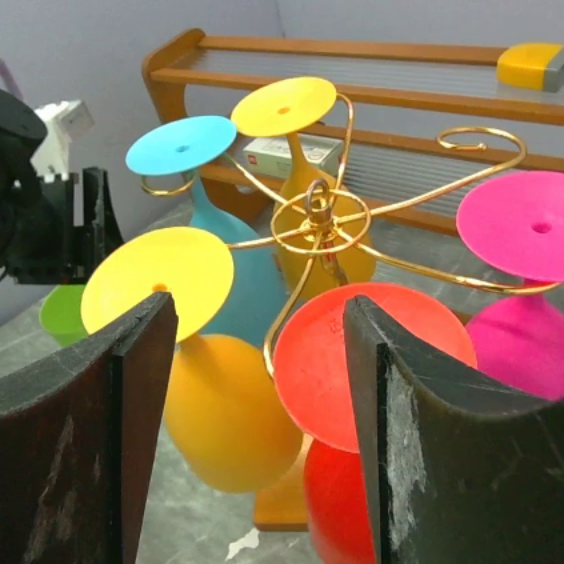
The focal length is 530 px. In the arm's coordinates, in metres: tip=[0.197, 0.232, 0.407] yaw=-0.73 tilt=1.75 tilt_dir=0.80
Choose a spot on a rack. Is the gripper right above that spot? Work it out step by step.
Rack: at (436, 78)
Going straight down, the gripper lands at: (306, 410)
Gap right in the image: about 0.122 m
Gap up in the image: about 0.349 m
Image right, in the arm's axes = (cos(yaw), sin(yaw)) = (cos(-0.73), sin(-0.73)) = (0.745, -0.667)
Image up, in the arm's axes = (-sin(yaw), cos(yaw)) = (0.667, 0.745)
Move = gap right * image right + gap up * image up = 0.122 * (0.745, -0.667) + 0.349 * (0.667, 0.745) = (0.324, 0.179) m
New position = tip + move = (0.197, 0.232) + (0.324, 0.179) = (0.521, 0.411) m
Length of the move = sqrt(0.324^2 + 0.179^2) = 0.370 m
Lined up (within 0.02 m)? 0.370 >= 0.02, so no
